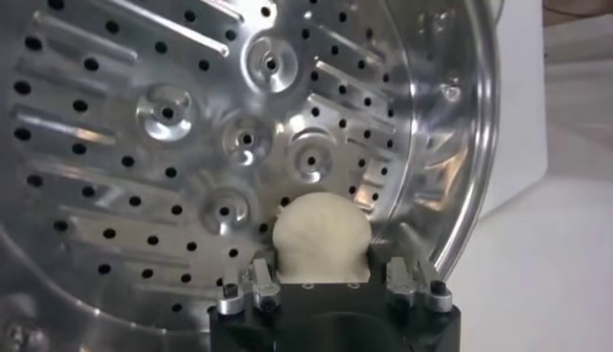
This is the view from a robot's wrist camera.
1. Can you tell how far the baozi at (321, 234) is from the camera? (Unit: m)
Estimated at 0.228 m.
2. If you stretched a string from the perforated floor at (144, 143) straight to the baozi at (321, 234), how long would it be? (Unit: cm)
About 13.0 cm.
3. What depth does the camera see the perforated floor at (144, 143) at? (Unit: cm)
Approximately 18.7 cm.
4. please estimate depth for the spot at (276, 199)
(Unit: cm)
I'd say 22.8 cm.
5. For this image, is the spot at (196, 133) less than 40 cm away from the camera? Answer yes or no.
yes
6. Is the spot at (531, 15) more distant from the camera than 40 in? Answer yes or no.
no
